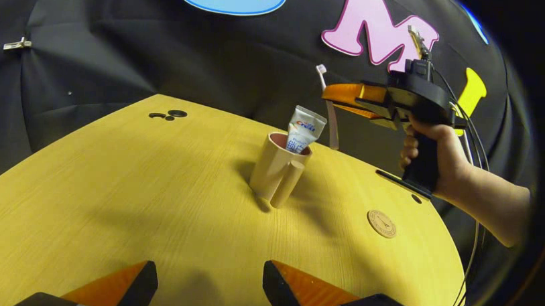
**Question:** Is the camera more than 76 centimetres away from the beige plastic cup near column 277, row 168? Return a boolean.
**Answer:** false

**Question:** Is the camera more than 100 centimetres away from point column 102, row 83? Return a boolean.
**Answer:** false

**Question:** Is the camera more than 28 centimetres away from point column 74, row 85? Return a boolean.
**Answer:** true

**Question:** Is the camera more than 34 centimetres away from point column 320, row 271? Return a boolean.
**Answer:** false

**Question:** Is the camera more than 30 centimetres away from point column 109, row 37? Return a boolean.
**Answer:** true

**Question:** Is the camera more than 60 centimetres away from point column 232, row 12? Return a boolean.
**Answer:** false

